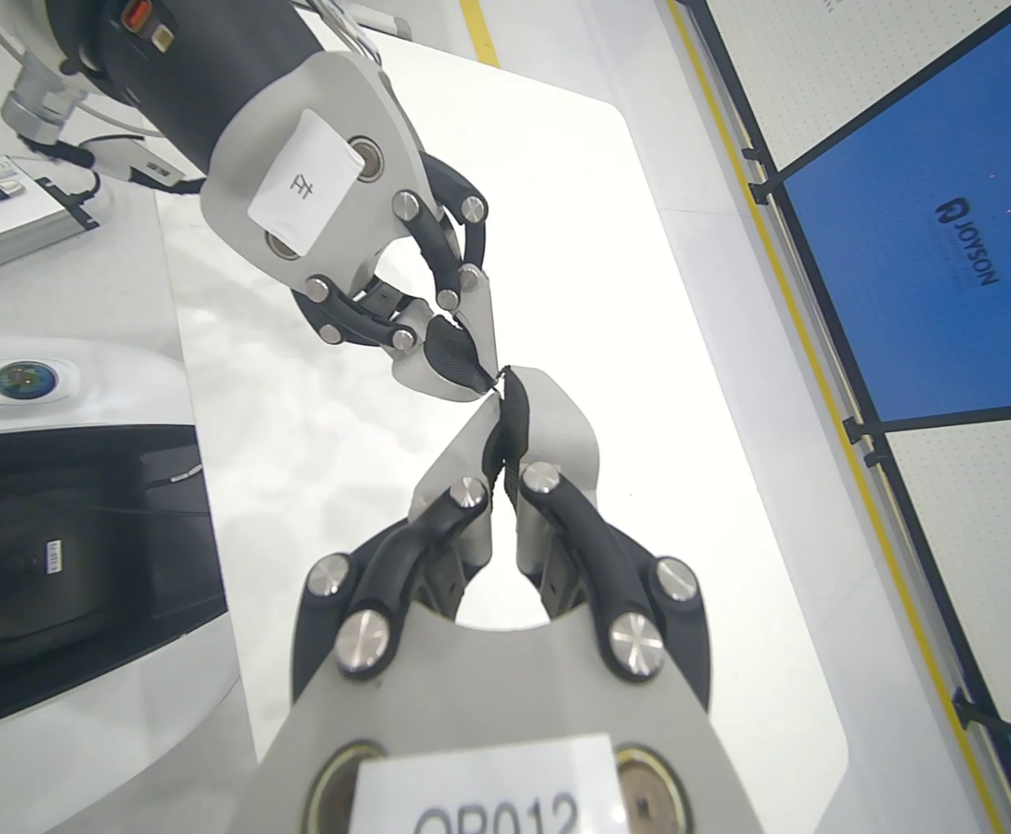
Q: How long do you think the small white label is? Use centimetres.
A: 4.1 centimeters
